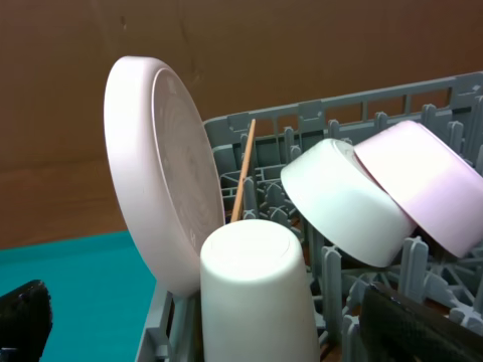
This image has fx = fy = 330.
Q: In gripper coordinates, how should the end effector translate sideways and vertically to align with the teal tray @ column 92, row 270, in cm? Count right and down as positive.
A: -13.3, 18.5
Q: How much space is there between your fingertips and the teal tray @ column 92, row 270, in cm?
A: 32.4
